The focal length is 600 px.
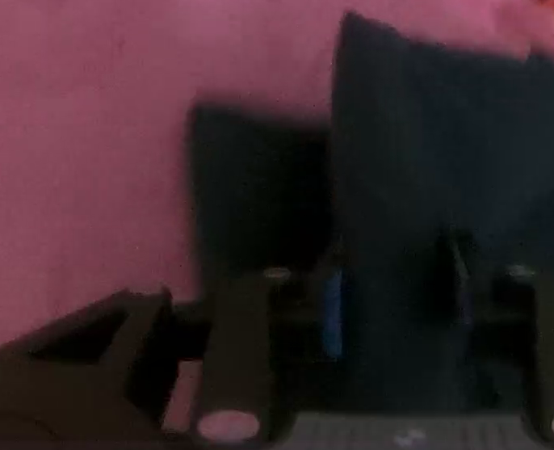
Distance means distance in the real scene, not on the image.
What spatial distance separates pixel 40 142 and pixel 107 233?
0.105 feet

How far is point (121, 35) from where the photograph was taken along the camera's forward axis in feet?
0.623

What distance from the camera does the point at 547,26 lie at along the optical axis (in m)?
0.348

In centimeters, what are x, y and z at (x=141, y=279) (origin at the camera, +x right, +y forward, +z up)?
(-3.7, 16.4, -1.6)

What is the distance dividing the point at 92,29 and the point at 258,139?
66 millimetres

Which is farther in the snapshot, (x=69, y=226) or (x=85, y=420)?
(x=69, y=226)

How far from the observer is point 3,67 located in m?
0.164

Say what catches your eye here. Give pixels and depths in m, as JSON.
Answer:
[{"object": "pink bunny-print blanket", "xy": [6, 67], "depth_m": 0.164}]

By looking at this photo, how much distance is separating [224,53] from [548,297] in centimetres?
15.5

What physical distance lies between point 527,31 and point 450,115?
21.4cm

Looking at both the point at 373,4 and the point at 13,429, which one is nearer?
the point at 13,429

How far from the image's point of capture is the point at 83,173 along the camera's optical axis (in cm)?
16.6

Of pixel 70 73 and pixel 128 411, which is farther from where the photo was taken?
pixel 70 73

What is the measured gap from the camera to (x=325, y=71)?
0.233m

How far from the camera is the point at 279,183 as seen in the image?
0.598ft

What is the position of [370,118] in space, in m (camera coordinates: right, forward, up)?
(0.025, 0.162, 0.029)

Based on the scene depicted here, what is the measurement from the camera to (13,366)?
7.7 centimetres

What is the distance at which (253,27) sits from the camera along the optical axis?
22.3cm
